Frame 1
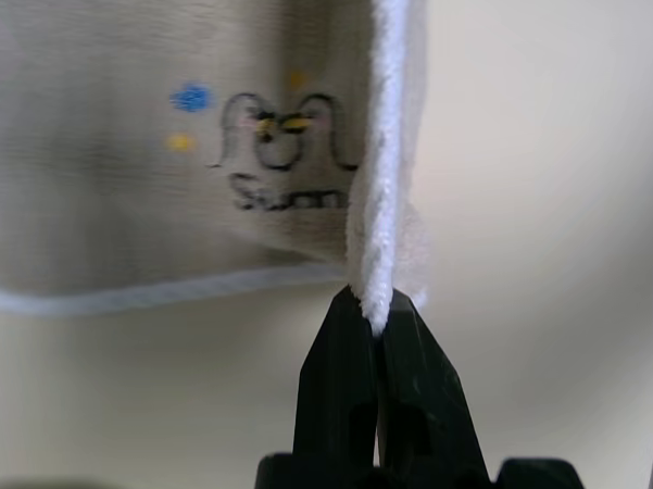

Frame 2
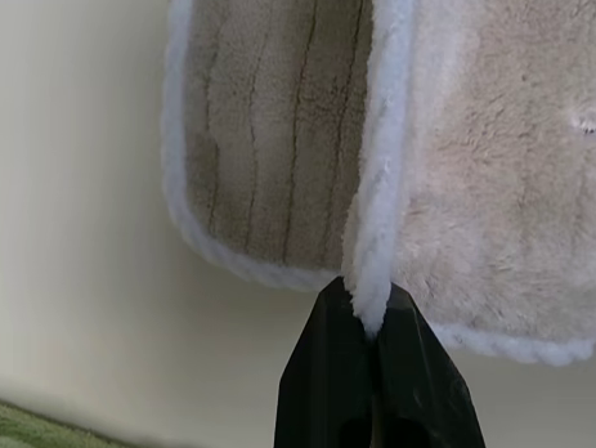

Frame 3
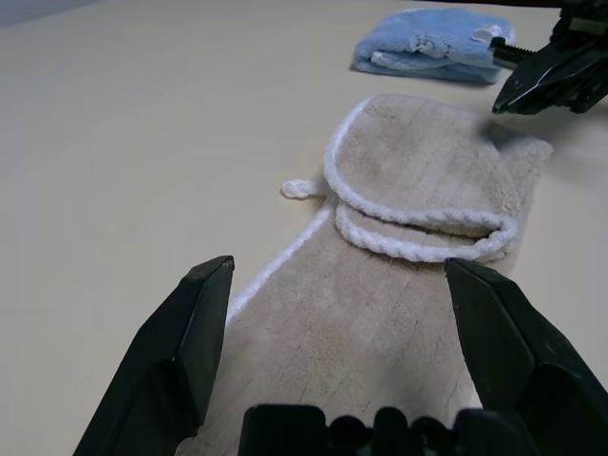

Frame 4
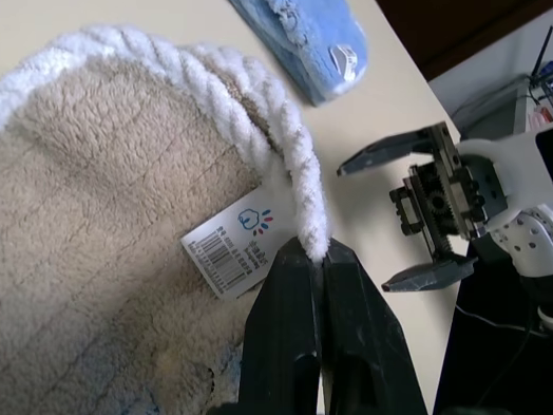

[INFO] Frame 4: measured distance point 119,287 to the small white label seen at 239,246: 2.1 in
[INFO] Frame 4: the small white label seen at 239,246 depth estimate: 7.0 in
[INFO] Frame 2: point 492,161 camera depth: 5.4 in
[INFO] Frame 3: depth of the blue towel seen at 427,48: 16.0 in
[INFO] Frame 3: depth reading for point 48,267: 10.0 in
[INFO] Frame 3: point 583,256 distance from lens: 8.9 in
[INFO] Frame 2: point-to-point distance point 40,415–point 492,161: 7.7 in
